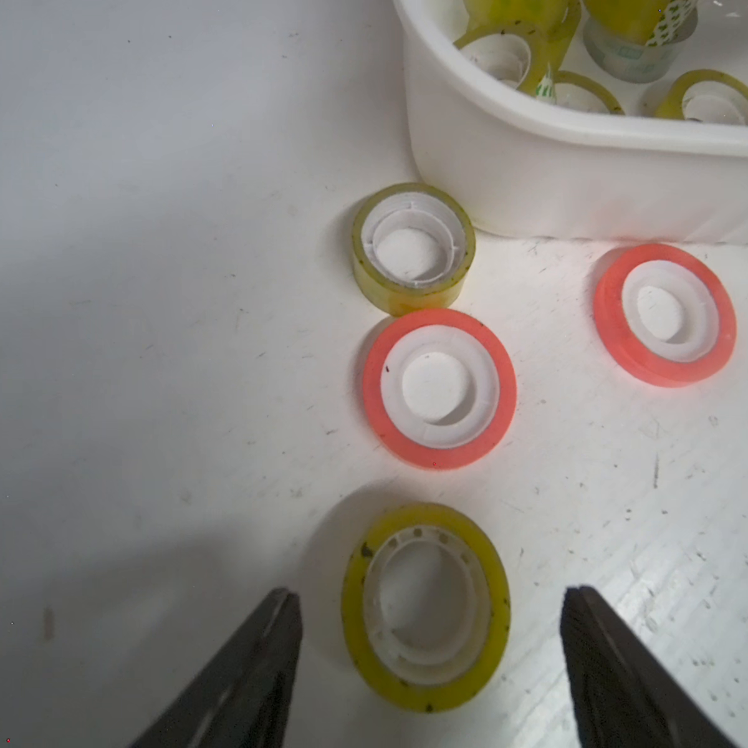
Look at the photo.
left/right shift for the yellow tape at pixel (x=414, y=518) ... left by 0.6 cm
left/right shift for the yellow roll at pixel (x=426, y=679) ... left by 0.2 cm
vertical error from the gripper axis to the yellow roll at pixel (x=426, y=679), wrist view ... down by 2.5 cm
